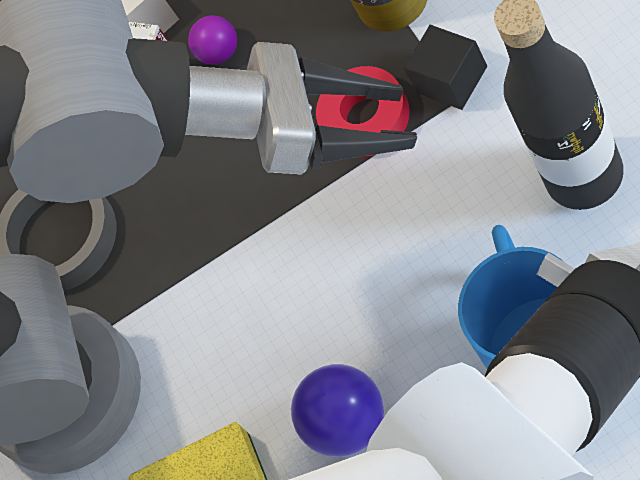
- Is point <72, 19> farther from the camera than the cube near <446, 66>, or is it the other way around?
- The cube near <446, 66>
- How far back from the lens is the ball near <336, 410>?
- 4.3 ft
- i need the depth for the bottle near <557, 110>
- 4.1 ft
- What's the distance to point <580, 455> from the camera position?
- 4.3 ft
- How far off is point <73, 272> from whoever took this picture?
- 4.8 ft
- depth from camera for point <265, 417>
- 4.6 ft
